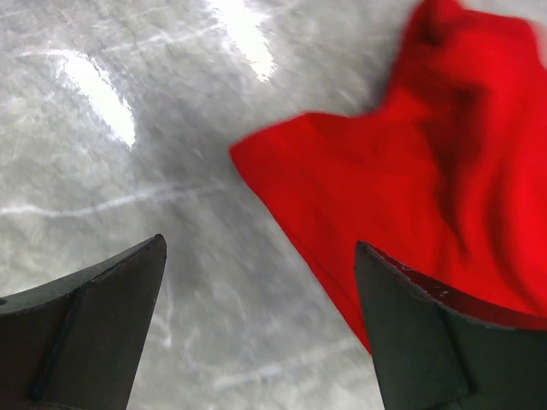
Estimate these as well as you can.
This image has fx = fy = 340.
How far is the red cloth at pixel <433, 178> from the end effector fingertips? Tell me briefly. Estimated at 98 millimetres.
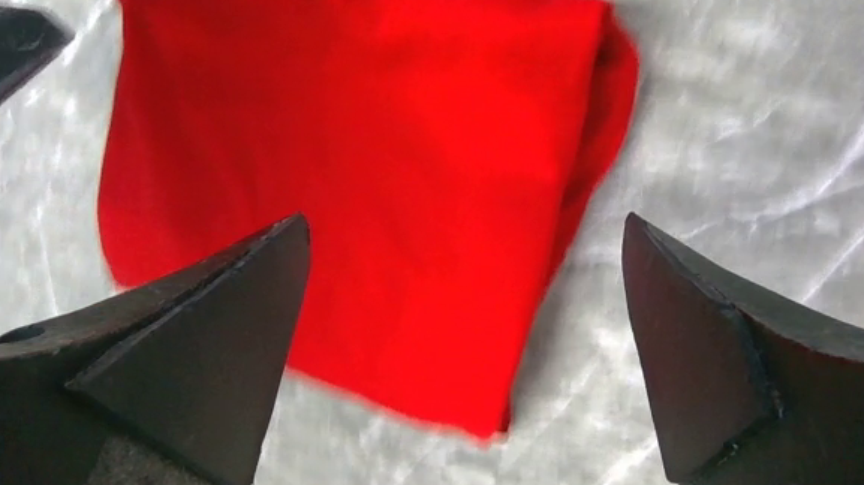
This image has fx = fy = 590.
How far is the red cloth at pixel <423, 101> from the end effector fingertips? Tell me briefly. Estimated at 104 millimetres.
